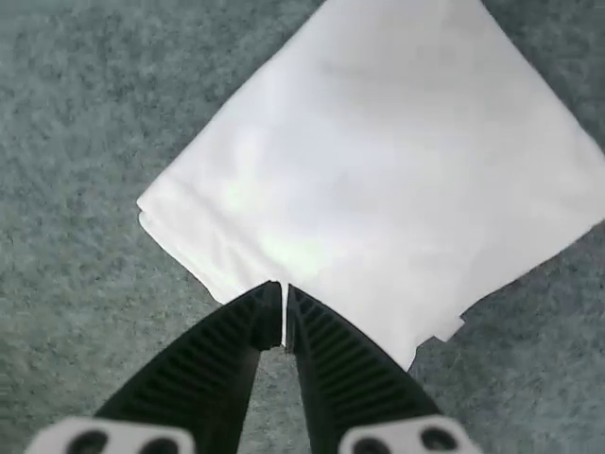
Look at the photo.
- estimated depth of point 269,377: 244 millimetres.
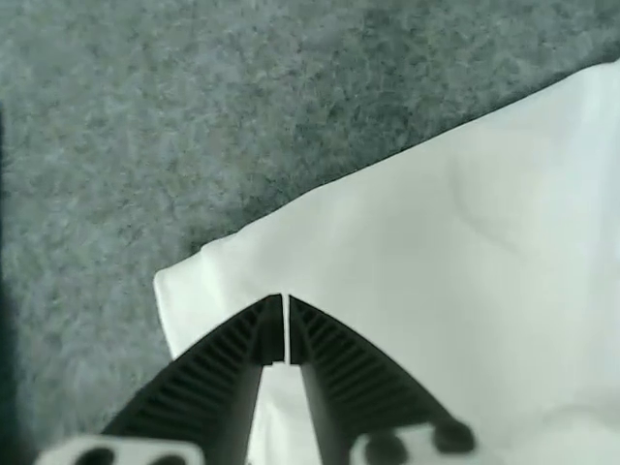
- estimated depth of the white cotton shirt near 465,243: 176 millimetres.
